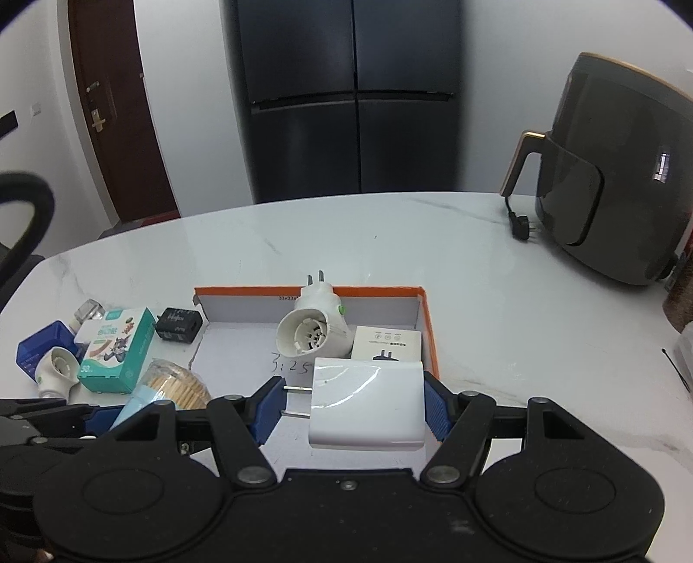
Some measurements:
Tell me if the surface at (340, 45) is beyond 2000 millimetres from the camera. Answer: No.
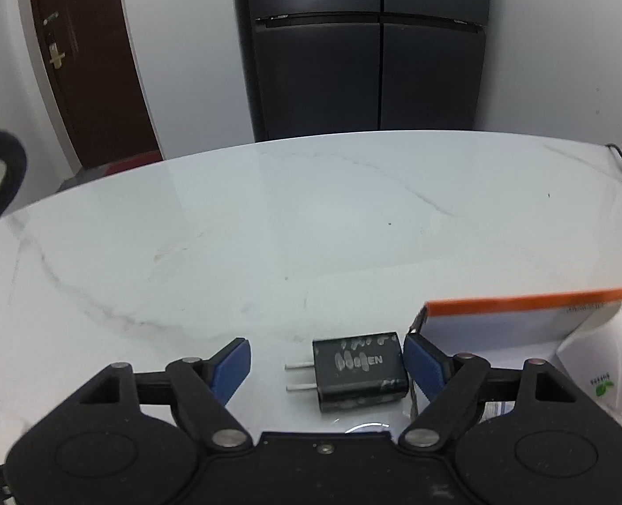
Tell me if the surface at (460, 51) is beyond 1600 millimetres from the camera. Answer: No.
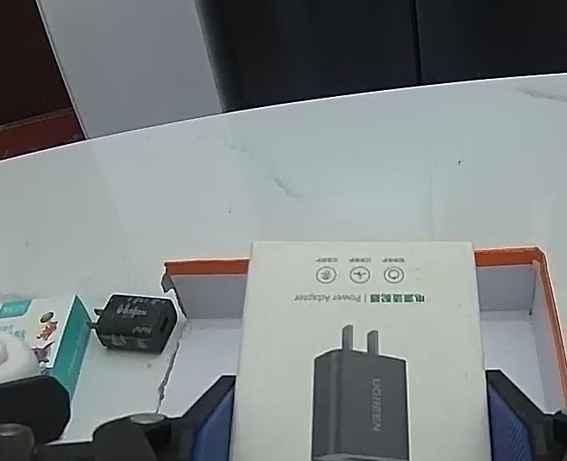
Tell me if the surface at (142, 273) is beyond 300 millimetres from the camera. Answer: Yes.
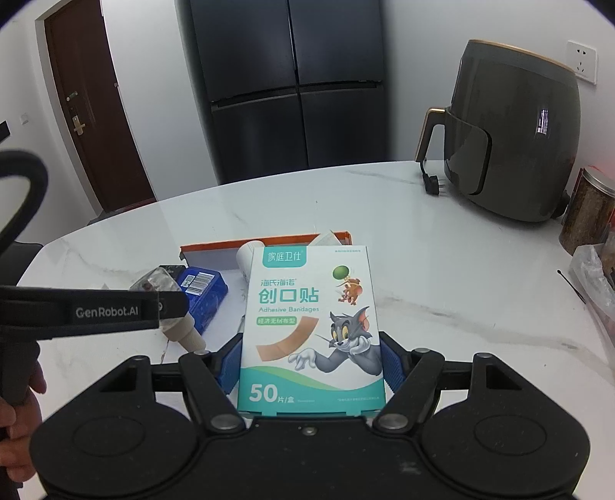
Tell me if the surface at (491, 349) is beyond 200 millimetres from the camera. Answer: Yes.
